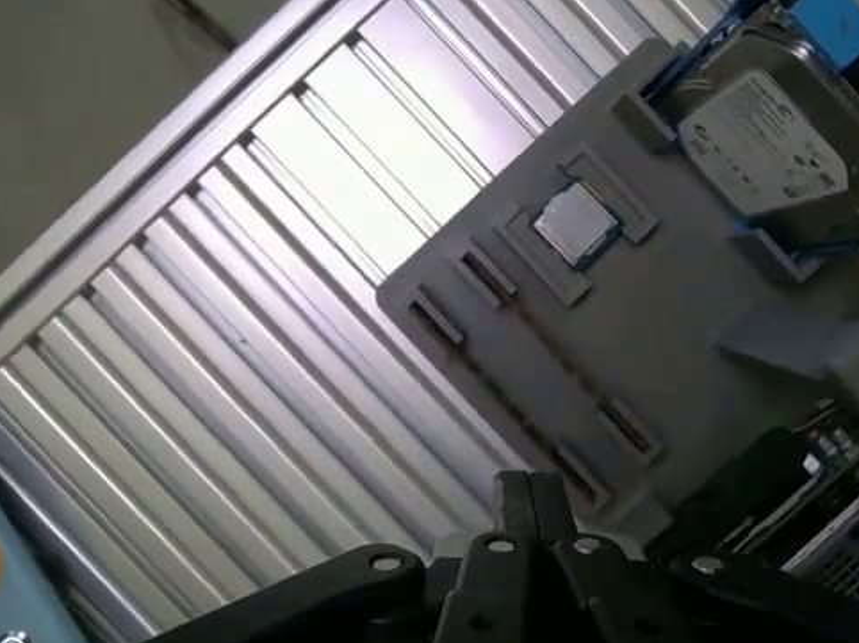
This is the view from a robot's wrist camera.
Query: Before I pick it up, is the small square silver processor chip at 574,223 wider than 1.5 cm? Answer yes or no.
Result: Yes
